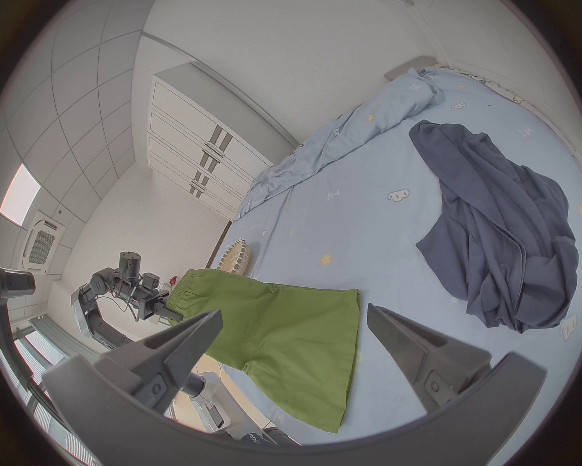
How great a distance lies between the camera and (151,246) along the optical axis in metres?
2.663

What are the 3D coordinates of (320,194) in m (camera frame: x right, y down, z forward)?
(0.115, -0.148, 0.587)

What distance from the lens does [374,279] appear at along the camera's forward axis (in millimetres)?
276

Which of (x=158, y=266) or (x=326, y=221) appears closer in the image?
(x=326, y=221)

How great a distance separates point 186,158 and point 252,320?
2.038 m

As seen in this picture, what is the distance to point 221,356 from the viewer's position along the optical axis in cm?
29.8

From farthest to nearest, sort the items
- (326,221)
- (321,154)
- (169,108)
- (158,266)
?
(158,266) → (169,108) → (321,154) → (326,221)

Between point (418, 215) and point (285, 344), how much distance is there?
1.318 ft

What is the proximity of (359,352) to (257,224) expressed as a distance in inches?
32.33

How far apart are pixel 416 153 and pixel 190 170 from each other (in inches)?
90.38

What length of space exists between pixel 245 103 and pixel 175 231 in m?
2.955

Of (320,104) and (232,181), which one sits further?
(232,181)

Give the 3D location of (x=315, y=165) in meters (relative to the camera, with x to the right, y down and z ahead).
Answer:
(0.118, -0.324, 0.706)

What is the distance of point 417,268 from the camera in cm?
22.3

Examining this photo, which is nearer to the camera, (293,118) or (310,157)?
(310,157)

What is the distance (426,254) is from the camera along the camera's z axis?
0.218 meters

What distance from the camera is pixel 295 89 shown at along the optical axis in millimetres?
1175

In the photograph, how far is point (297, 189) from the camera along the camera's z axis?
2.514 feet

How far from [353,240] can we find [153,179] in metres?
4.308

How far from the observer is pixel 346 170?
537mm

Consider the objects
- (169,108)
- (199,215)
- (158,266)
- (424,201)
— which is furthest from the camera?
(199,215)

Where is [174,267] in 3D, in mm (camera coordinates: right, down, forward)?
(-2509, 733, 2891)

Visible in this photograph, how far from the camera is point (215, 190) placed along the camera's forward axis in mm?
2047
